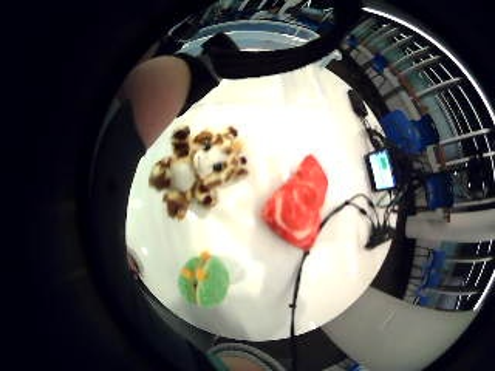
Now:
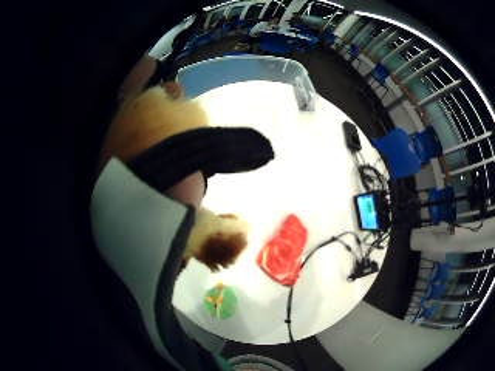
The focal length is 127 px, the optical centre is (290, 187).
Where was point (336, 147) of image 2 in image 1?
[342, 109]
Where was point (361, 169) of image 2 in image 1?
[369, 131]
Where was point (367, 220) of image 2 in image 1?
[382, 178]
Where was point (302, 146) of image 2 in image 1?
[312, 100]
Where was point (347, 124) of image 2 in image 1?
[352, 92]
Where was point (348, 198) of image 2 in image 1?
[358, 159]
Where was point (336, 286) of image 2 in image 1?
[353, 255]
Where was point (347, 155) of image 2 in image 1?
[353, 118]
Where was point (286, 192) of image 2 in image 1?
[299, 137]
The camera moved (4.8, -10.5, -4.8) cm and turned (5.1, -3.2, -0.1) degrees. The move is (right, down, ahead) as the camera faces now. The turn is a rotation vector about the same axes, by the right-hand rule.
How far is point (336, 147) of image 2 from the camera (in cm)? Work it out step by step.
Same point in image 1: (342, 109)
Lens distortion: too large to triangulate
Estimated depth: about 44.9 cm
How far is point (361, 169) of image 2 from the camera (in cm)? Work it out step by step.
Same point in image 1: (369, 131)
Lens distortion: too large to triangulate
Estimated depth: about 43.6 cm
